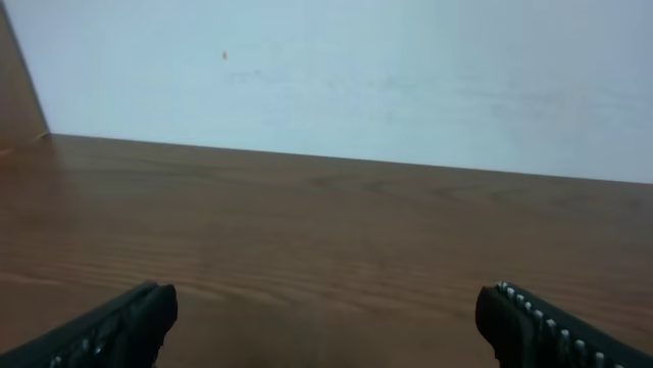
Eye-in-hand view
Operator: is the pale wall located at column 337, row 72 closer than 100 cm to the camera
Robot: yes
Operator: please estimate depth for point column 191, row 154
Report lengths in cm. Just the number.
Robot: 59.3
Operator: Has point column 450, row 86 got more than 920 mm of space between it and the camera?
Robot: no
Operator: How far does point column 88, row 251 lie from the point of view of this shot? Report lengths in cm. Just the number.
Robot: 36.3
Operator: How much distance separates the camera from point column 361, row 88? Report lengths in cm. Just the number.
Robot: 56.8
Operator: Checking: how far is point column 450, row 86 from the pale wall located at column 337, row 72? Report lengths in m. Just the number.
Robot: 0.194
